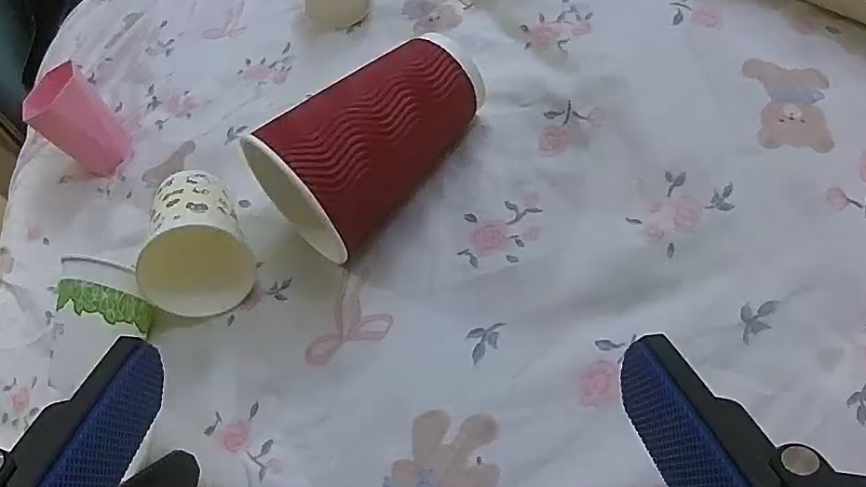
Which of the white paper cup near (194, 268) or the red cup near (355, 151) could be slid left, as the camera sees it, without getting any closer to the other?
the white paper cup
From the camera's view, the space between the red cup near (355, 151) and the white paper cup near (194, 268) lies on which side of the red cup near (355, 151), right or left?
left
Scrolling through this picture from its lower end, which of the red cup near (355, 151) or the white paper cup near (194, 268) do you come across first?
the white paper cup
